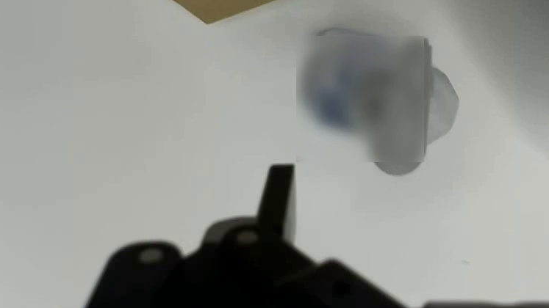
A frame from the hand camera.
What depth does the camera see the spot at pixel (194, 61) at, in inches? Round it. Around 13 in.
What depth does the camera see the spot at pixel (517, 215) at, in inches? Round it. Around 14 in.
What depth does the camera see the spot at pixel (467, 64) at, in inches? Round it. Around 13 in.
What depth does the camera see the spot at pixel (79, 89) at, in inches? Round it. Around 14 in.
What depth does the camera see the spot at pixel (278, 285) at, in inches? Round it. Around 4 in.
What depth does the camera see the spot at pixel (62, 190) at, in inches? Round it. Around 14 in.
